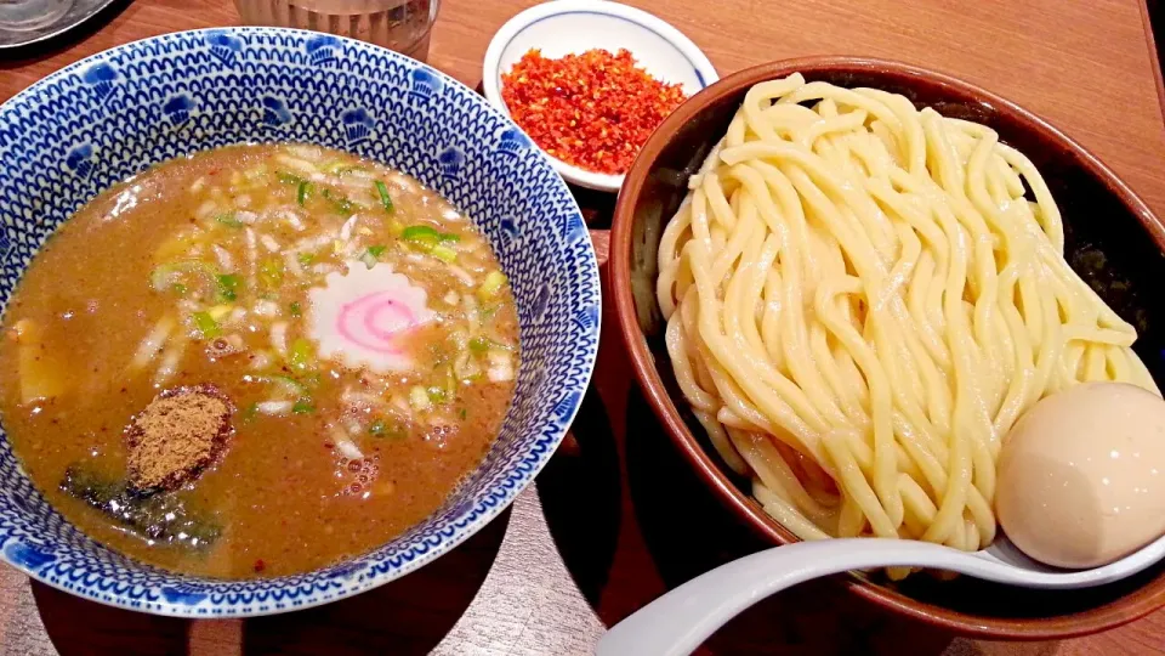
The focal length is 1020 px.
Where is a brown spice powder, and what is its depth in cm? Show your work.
Pixel: (177, 436)
Edge pixels: (130, 481), (222, 395)
Span in the image = sqrt((222 - 130)^2 + (481 - 395)^2) = 126 px
True span ≈ 3.3 cm
Depth = focal length * true span / span in the image = 1020 * 3.3 / 126 = 26.7 cm
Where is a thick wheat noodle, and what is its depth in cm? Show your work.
Pixel: (875, 311)
Edge pixels: (748, 92), (992, 537)
Span in the image = sqrt((992 - 748)^2 + (537 - 92)^2) = 508 px
True span ≈ 14.7 cm
Depth = focal length * true span / span in the image = 1020 * 14.7 / 508 = 29.5 cm
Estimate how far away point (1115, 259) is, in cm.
31.2
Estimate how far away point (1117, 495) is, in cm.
25.0
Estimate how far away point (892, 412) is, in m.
0.28
